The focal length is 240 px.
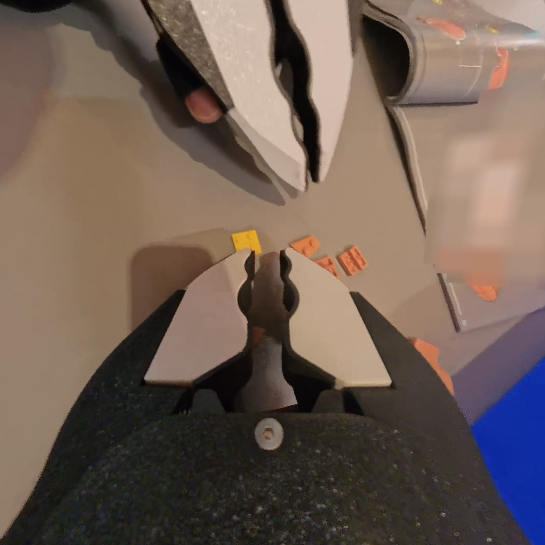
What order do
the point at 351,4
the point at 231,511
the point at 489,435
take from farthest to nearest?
1. the point at 489,435
2. the point at 351,4
3. the point at 231,511

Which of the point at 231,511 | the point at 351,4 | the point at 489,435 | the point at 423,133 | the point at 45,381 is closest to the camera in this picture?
the point at 231,511

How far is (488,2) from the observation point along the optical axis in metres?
0.257

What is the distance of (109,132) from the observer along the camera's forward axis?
15.2cm

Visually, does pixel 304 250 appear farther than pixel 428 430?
Yes

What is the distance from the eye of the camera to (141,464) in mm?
45

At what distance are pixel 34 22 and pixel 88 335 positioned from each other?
212mm

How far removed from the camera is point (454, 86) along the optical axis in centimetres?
18.8

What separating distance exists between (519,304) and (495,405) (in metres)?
0.081

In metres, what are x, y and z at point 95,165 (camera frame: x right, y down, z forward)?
(-0.112, -0.068, 0.147)

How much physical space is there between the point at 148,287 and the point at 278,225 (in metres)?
0.092

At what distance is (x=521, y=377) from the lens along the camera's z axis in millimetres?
183

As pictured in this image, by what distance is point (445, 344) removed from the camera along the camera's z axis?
0.175 metres

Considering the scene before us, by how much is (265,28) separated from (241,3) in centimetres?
1.1

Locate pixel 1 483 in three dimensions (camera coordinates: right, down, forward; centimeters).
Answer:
(-13.0, 10.1, 11.3)

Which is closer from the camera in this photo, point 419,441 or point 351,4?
point 419,441

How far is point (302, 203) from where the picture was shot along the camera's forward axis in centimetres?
17.2

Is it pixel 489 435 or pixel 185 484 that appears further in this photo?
pixel 489 435

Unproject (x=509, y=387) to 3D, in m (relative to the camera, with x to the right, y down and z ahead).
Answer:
(0.172, 0.083, 0.180)

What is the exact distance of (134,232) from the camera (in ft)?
0.477

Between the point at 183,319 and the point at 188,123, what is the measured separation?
150mm

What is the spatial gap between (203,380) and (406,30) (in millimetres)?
259

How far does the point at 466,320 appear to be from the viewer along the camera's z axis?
17.9 cm
